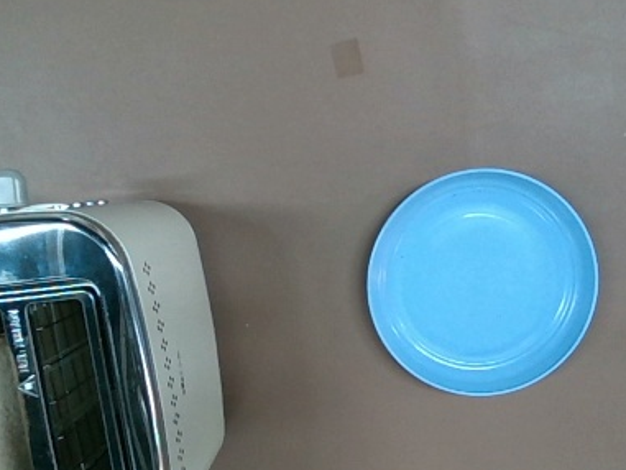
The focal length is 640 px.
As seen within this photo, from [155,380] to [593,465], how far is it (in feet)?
1.36

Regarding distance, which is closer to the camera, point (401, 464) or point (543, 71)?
point (543, 71)

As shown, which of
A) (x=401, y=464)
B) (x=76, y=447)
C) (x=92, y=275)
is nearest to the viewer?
(x=92, y=275)

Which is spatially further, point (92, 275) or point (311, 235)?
point (311, 235)

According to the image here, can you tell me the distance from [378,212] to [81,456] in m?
0.30

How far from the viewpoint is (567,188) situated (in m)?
0.55

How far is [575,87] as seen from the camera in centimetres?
53.9

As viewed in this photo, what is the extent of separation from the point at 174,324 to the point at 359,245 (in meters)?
0.18

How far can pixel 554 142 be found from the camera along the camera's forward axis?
545 mm

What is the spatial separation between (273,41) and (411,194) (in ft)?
0.58

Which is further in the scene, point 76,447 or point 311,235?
point 311,235

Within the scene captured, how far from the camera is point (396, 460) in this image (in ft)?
1.91

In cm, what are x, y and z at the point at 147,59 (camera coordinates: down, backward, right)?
(-15.0, -56.4, -14.2)

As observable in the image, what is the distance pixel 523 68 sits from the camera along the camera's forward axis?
541mm

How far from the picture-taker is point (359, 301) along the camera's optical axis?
0.57 m

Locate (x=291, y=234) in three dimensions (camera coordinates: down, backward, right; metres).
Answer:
(0.000, -0.569, -0.018)

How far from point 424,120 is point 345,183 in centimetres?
8.7

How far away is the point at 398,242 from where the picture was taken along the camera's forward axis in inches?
21.63

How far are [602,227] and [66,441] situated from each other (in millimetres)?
460

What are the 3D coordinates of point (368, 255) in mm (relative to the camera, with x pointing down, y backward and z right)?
(19, -566, 50)

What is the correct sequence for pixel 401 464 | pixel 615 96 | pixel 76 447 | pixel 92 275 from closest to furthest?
pixel 92 275
pixel 76 447
pixel 615 96
pixel 401 464

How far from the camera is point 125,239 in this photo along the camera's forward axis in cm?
41.6

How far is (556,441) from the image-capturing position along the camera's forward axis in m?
0.57
